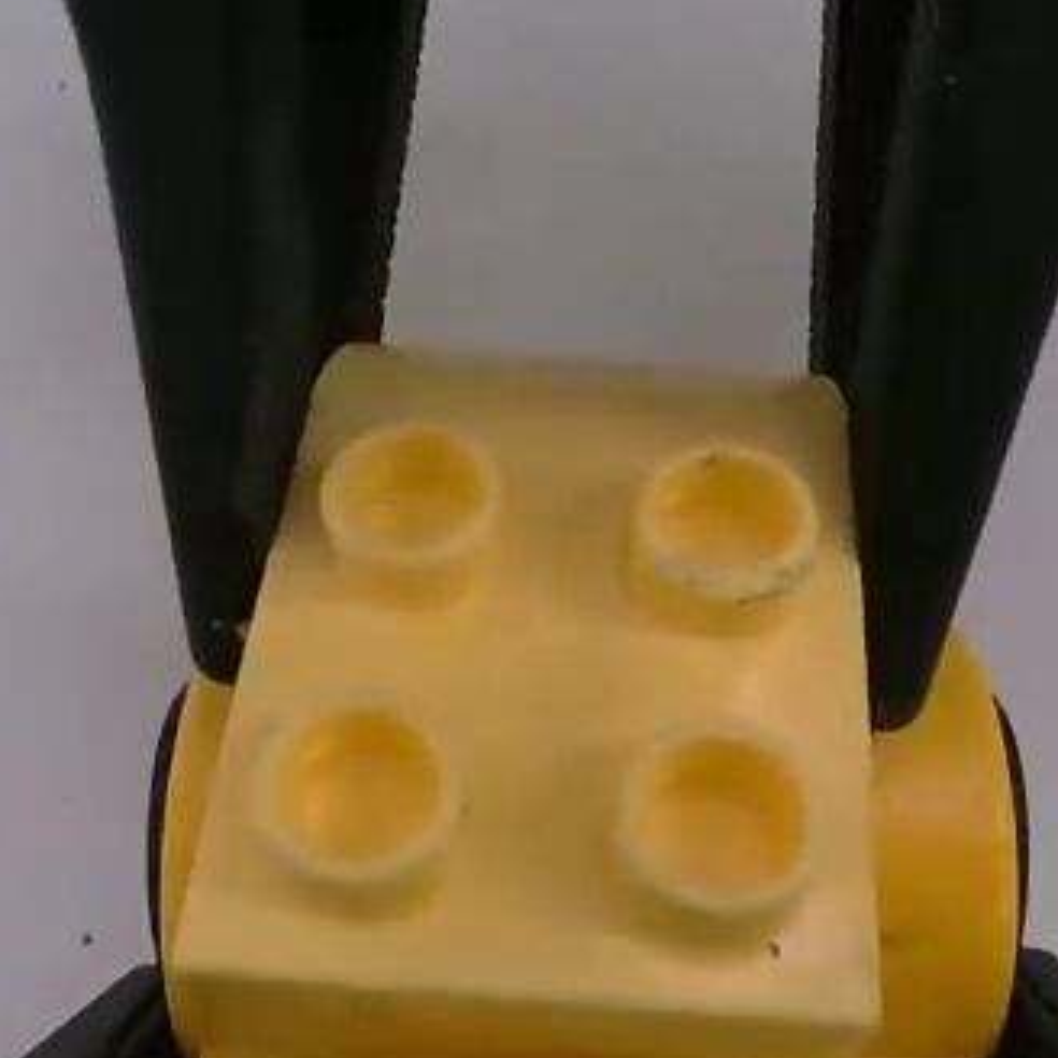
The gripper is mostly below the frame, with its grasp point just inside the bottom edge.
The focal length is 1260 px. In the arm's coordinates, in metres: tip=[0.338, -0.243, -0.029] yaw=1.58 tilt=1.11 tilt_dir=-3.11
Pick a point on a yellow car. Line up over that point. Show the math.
Yellow car: pixel (940, 872)
Going straight down, the gripper lands at: (585, 1033)
Gap right in the picture ~ 0.023 m
Gap up in the picture ~ 0.003 m
Picture right, in the arm's axes = (cos(yaw), sin(yaw)) = (cos(1.58), sin(1.58)) = (-0.009, 1.000)
Picture up, in the arm's axes = (-sin(yaw), cos(yaw)) = (-1.000, -0.009)
Move = gap right * picture right + gap up * picture up = 0.023 * (-0.009, 1.000) + 0.003 * (-1.000, -0.009) = (-0.003, 0.023) m
Target = tip + move = (0.338, -0.243) + (-0.003, 0.023) = (0.335, -0.220) m
Length of the move = sqrt((-0.003)**2 + 0.023**2) = 0.023 m
Lined up already (within 0.02 m)? 0.023 >= 0.02, so no
